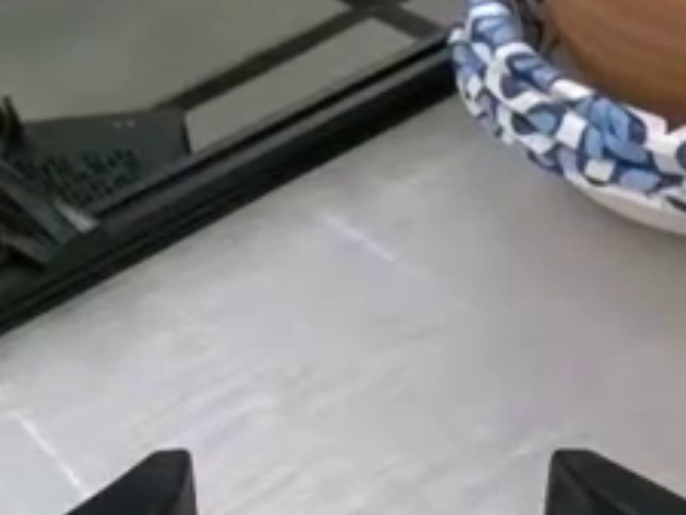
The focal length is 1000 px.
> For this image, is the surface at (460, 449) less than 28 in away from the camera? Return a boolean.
true
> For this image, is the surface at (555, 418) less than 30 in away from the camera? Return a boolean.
true
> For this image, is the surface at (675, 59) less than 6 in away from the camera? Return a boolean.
false
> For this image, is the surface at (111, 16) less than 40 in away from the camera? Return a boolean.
false
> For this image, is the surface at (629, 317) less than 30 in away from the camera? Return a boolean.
true
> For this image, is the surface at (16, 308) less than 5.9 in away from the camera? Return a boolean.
false
